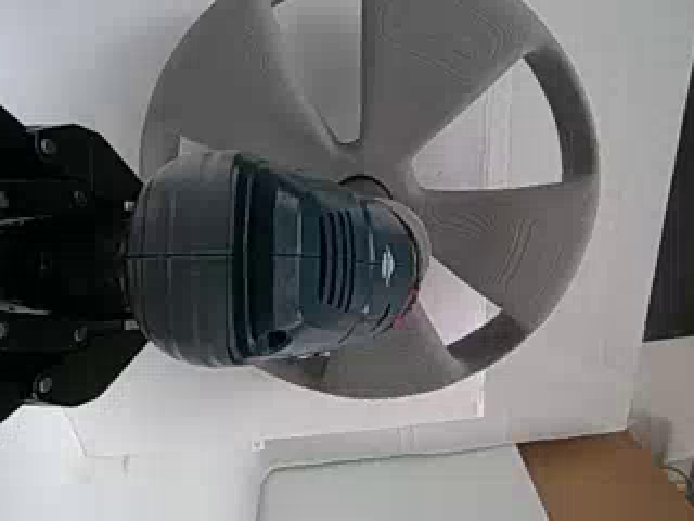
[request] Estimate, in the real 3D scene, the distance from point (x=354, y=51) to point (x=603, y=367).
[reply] 113.6 cm
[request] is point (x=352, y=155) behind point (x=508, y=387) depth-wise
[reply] no
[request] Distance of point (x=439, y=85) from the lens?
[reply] 25.8 cm
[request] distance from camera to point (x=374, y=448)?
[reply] 122.5 cm
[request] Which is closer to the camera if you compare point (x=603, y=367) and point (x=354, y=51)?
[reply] point (x=354, y=51)
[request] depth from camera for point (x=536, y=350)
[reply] 113.4 cm
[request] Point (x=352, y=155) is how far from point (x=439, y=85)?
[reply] 6.7 cm
